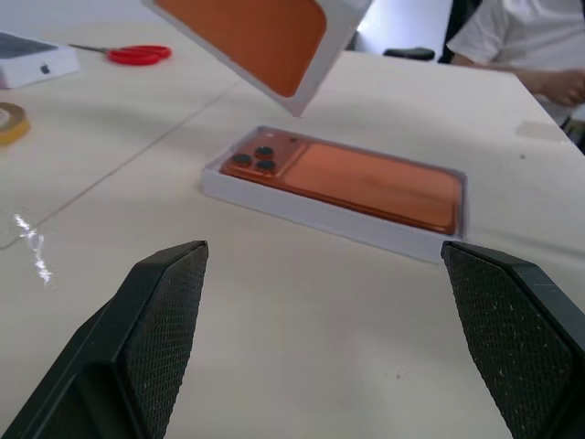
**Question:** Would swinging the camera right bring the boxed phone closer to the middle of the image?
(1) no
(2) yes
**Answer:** 2

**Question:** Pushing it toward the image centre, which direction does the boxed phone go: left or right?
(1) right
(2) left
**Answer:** 2

